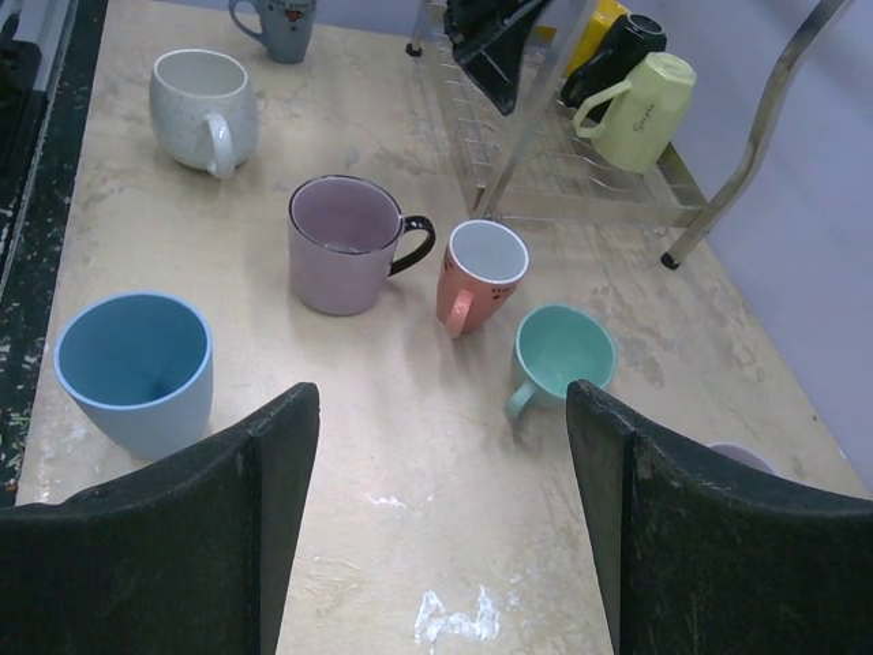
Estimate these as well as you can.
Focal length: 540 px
**Question:** The blue cup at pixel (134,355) stays where it is. Does the black handle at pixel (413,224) need to be moved left or right to reach it?
[A] left
[B] right
**Answer:** A

**Question:** Down or up in the picture: which way must the blue cup go to end up at the black handle?
[A] up
[B] down
**Answer:** A

